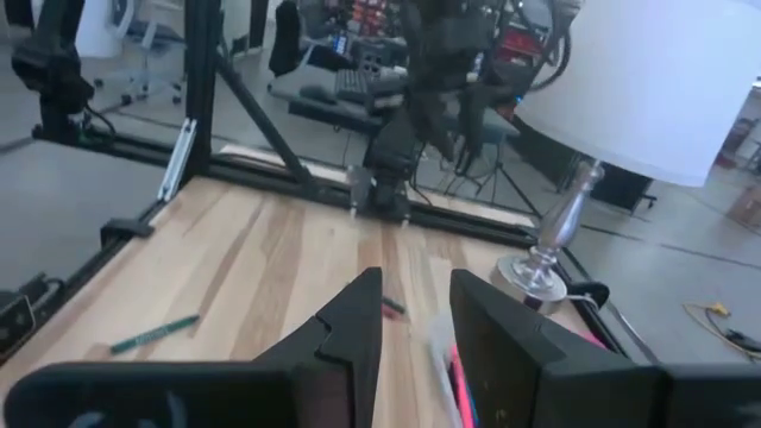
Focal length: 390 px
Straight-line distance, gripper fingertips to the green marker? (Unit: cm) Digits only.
41.2

